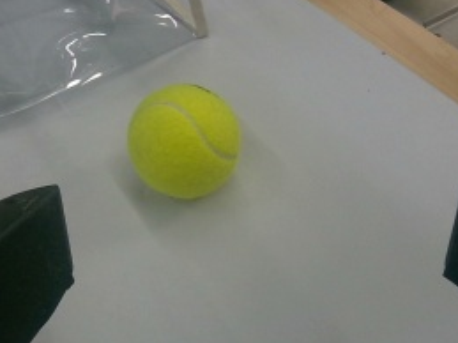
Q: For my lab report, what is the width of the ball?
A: Somewhere near 6.2 cm.
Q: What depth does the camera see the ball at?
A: I'd say 20.3 cm.
